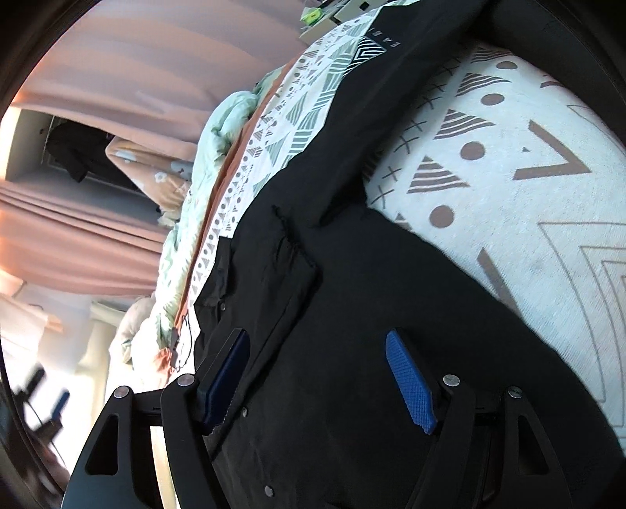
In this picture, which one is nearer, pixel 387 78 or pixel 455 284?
pixel 455 284

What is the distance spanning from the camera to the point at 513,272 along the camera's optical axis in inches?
3.20

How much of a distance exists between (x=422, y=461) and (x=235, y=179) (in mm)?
623

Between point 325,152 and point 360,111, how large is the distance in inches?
1.94

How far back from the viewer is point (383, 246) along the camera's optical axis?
5.83 inches

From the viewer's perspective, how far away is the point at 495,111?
0.292ft

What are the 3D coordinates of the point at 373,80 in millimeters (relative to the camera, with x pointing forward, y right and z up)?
(141, 44, 147)

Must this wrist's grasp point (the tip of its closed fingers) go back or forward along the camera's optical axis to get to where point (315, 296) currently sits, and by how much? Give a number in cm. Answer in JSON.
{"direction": "forward", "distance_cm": 6.0}

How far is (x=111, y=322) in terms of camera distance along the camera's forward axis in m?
1.280

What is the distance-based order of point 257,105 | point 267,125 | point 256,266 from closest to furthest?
point 256,266, point 267,125, point 257,105

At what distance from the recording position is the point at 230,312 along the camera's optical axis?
1.098 ft

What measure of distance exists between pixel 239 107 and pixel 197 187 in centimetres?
44.6

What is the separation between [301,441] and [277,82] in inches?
35.68

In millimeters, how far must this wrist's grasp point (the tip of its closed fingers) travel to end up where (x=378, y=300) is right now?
42

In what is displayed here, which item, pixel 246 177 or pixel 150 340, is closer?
pixel 246 177

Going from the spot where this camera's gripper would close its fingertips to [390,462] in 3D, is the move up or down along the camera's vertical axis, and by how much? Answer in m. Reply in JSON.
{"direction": "down", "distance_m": 0.066}

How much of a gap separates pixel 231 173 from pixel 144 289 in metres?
1.304

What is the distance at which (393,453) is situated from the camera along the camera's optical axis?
9.6cm

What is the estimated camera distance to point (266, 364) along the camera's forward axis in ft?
0.699

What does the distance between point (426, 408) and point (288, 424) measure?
144mm

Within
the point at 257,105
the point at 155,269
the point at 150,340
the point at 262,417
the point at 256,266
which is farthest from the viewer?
the point at 155,269

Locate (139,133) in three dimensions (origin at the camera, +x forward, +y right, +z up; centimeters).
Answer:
(85.1, -92.5, 71.2)

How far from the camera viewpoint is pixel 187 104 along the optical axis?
3.071 feet

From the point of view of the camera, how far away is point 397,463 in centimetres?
9.1

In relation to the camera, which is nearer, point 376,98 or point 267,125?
point 376,98

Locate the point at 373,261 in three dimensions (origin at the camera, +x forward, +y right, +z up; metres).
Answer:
(0.151, 0.036, 0.005)

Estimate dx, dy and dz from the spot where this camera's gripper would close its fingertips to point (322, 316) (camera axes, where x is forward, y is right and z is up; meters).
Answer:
(0.046, 0.004, 0.002)
